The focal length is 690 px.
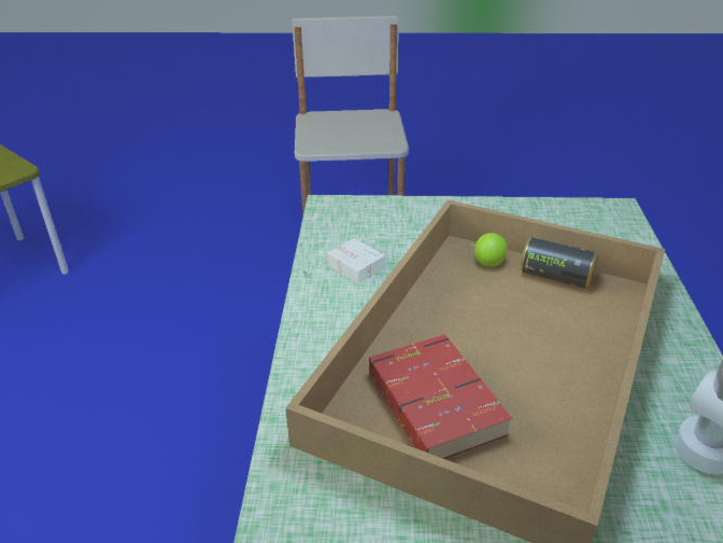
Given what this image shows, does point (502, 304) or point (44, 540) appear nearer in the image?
point (502, 304)

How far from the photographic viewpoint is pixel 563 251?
1198mm

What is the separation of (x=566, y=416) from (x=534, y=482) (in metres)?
0.131

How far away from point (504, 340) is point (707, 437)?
32.7 centimetres

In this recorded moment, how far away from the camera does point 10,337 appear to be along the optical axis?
2475 millimetres

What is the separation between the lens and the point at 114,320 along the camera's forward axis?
254.6 cm

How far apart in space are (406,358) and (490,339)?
164 mm

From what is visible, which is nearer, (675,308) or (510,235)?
(675,308)

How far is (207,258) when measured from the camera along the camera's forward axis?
2868 mm

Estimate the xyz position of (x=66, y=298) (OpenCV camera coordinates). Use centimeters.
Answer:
(-113.6, 10.6, 265.5)

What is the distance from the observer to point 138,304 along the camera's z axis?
103.24 inches

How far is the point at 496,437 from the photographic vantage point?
0.945 meters

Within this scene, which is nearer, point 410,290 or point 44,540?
point 410,290

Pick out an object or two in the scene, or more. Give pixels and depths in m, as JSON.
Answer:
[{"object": "box", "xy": [356, 261], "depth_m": 1.250}, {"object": "can", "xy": [558, 262], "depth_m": 1.194}, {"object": "book", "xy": [438, 398], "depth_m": 0.963}]

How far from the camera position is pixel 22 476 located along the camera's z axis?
78.07 inches

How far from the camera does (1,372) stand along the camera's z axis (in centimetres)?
233.3

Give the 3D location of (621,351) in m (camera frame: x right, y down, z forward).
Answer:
(0.410, 0.126, 1.084)

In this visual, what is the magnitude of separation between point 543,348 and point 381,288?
27.5cm
